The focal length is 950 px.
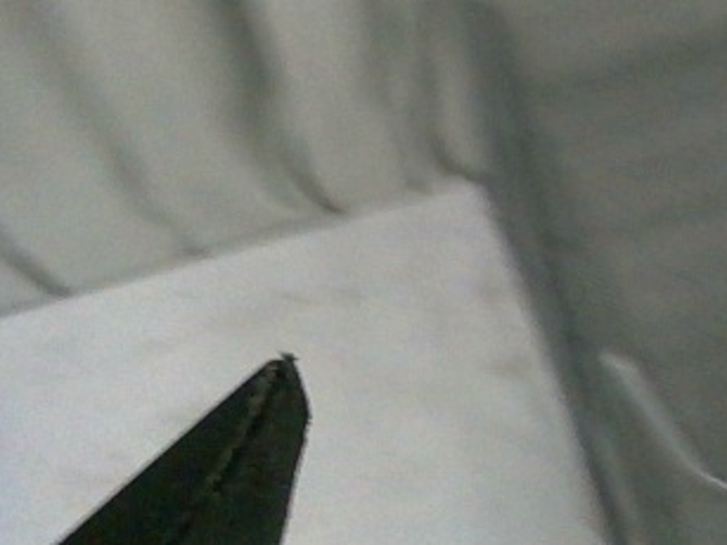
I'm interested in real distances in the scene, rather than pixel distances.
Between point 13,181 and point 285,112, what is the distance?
0.502 feet

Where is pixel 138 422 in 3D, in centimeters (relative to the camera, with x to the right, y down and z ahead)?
(-12.0, 8.0, 55.3)

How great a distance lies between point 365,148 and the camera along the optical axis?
1.907 feet

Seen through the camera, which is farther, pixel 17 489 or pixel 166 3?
pixel 17 489

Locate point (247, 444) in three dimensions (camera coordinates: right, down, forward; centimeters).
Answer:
(-1.0, 1.5, 8.7)

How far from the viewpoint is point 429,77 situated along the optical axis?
54.5 centimetres

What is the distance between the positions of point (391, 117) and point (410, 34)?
62 mm

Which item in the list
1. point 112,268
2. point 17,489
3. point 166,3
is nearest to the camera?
point 166,3

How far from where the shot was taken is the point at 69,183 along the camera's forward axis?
566 mm

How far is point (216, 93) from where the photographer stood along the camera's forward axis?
52.8 centimetres

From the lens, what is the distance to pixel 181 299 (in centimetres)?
60.4

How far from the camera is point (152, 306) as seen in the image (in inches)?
23.82

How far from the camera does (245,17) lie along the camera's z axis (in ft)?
1.63

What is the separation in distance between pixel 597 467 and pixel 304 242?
0.24 m

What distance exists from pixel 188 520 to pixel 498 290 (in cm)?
47.6

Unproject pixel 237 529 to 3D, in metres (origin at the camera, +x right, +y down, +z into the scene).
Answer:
(-0.010, 0.022, 0.088)

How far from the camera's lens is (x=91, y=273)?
628mm

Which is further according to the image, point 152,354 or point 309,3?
point 152,354

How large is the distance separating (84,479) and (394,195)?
239 millimetres

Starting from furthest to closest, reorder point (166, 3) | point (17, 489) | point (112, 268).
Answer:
1. point (112, 268)
2. point (17, 489)
3. point (166, 3)

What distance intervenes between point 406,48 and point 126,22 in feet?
0.48

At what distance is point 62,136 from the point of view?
53.9cm
